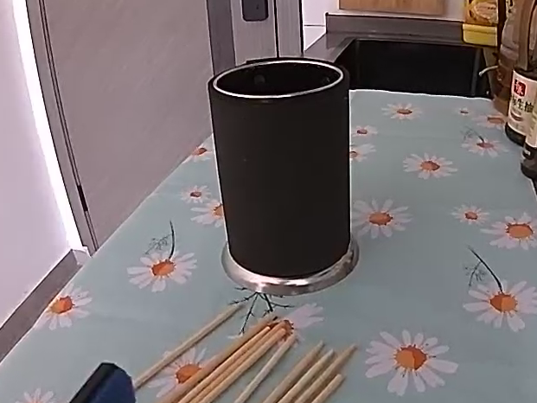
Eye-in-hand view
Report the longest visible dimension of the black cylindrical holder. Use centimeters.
19.6cm
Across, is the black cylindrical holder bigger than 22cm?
no
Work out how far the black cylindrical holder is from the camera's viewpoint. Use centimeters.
35.5cm
